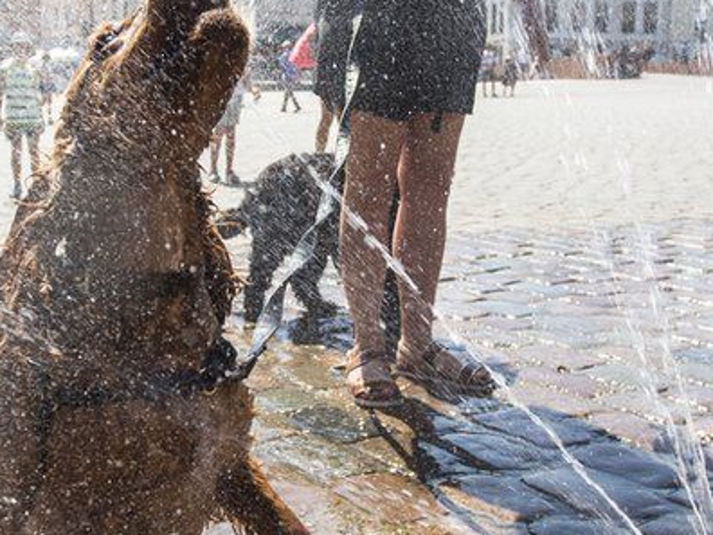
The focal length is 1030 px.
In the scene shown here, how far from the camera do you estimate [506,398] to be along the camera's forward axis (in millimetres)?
3967

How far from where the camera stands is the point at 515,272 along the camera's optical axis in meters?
6.33

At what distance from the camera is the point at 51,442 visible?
1717 millimetres

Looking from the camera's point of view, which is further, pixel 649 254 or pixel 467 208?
pixel 467 208

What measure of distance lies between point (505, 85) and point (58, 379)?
38916 millimetres

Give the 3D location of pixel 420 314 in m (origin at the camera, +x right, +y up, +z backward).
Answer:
(0.26, -0.19, -4.18)

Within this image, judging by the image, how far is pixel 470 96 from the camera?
3994 millimetres

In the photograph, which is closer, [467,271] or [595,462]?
[595,462]

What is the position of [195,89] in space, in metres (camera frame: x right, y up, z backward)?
(-0.25, 0.28, -1.66)

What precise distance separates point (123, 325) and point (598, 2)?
71.9 meters

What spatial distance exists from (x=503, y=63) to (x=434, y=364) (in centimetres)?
3670

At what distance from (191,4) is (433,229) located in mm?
2491

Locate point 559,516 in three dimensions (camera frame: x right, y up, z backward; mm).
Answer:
(585, -717, -2907)

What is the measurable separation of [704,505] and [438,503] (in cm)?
78

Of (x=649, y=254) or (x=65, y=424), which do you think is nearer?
(x=65, y=424)

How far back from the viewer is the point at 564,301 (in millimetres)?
5566

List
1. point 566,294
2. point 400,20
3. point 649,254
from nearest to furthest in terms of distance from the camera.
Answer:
point 400,20 < point 566,294 < point 649,254

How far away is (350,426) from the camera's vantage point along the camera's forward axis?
371cm

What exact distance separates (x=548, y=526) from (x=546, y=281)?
3.33 meters

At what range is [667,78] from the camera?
172 ft

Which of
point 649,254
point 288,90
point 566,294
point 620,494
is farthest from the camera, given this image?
point 288,90

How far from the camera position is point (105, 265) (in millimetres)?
1731

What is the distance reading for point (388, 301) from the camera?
4.73m
